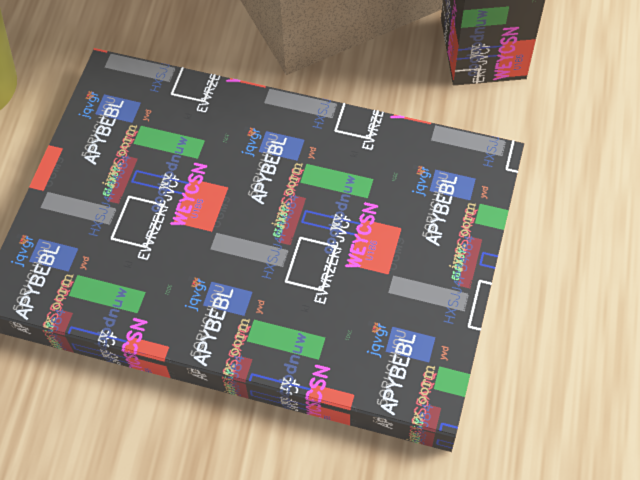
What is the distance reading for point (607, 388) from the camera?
0.509 metres

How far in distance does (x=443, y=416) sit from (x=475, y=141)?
141 mm

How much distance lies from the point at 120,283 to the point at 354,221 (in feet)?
0.366

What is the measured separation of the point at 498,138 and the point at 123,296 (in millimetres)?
194

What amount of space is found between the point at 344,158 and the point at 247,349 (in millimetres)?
108

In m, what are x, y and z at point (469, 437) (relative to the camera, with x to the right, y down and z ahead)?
(0.066, 0.087, 0.499)

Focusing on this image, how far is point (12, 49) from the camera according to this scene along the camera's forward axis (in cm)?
60.5

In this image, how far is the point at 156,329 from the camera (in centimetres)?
50.3

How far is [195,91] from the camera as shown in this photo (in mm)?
564

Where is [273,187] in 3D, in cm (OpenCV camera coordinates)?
(-2.2, -2.5, 53.7)

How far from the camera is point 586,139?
22.49 inches

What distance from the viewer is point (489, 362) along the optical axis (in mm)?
516

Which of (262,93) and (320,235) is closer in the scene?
(320,235)

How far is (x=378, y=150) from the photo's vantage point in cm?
54.5

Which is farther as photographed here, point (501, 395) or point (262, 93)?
point (262, 93)

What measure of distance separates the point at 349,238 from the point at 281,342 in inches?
2.37

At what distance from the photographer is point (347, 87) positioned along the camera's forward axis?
0.589 meters

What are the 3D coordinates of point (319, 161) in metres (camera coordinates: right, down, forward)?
(0.000, -0.038, 0.543)

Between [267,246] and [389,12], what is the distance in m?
0.153

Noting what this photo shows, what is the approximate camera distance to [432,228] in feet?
1.721
